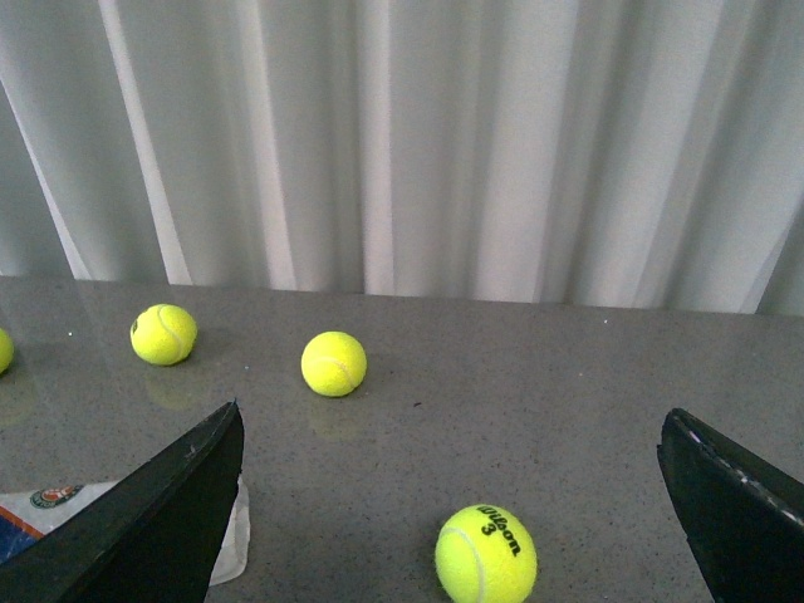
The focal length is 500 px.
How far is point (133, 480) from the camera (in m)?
0.07
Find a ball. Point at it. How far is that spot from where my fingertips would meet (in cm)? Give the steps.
Where the fingertips would meet: at (441, 419), depth ~ 10.0 cm
Ball: at (486, 564), depth ~ 31.4 cm
Ahead = object depth - fingertip depth = 31.4 - 10.0 = 21.4 cm
Right of the fingertips ~ 4.5 cm
Down from the fingertips ~ 14.0 cm
Straight-line distance = sqrt(ahead**2 + right**2 + down**2) = sqrt(21.4**2 + 4.5**2 + 14.0**2) = 26.0 cm
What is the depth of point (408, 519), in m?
0.40
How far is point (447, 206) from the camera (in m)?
0.68
